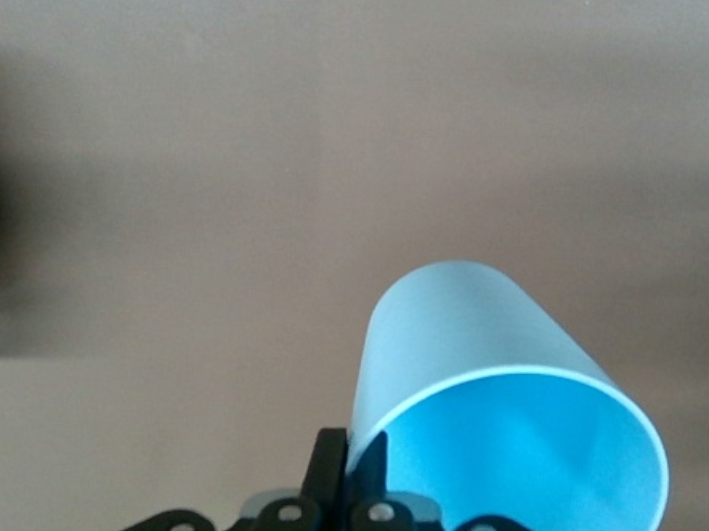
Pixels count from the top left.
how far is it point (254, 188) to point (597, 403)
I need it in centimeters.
38.8 cm
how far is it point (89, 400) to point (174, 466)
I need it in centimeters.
10.7 cm
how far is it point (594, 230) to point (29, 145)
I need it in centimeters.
46.5 cm
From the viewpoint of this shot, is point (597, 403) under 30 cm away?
yes
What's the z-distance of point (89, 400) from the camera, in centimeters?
60.5 cm
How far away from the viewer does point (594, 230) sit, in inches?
20.3 in
